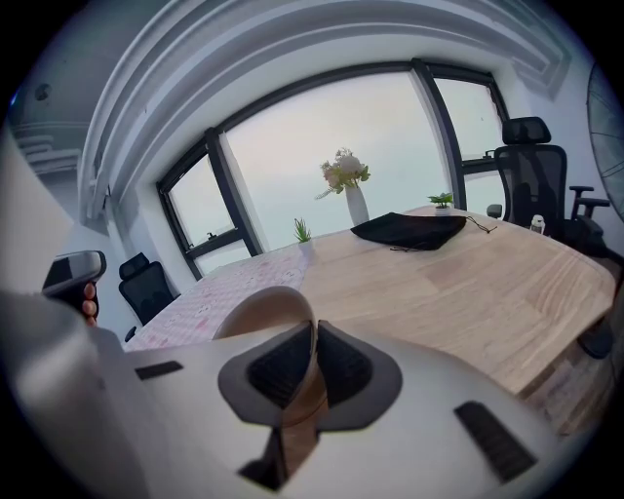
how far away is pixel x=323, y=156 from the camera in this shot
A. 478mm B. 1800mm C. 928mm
C
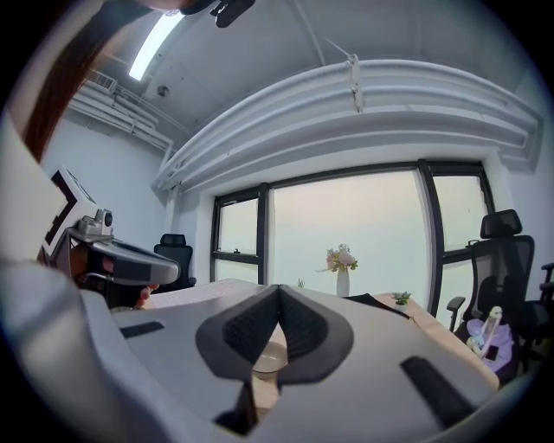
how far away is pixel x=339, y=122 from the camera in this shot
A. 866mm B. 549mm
A
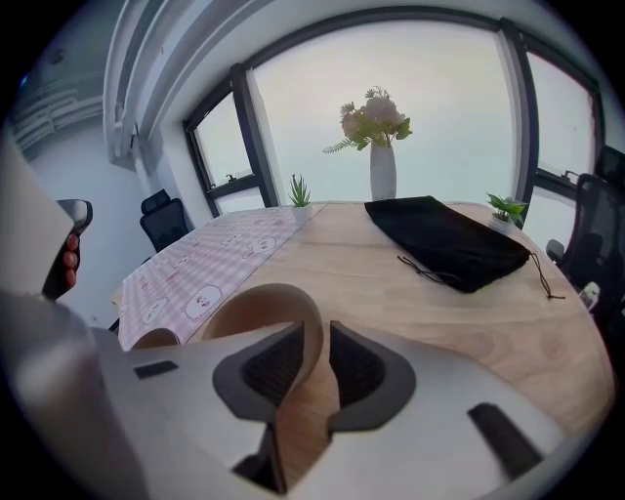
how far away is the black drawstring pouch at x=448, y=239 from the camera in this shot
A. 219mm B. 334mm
A
